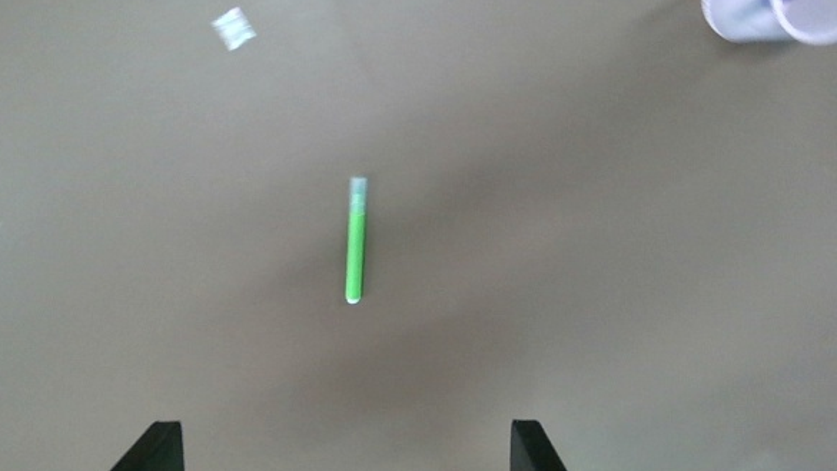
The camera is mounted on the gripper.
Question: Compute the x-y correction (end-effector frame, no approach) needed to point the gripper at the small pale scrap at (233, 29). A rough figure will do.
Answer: 13 cm left, 21 cm up

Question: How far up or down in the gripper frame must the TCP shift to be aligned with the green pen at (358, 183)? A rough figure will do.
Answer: 7 cm up

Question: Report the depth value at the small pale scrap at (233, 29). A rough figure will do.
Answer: 50 cm

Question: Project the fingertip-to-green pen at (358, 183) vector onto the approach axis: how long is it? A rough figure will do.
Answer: 39 cm

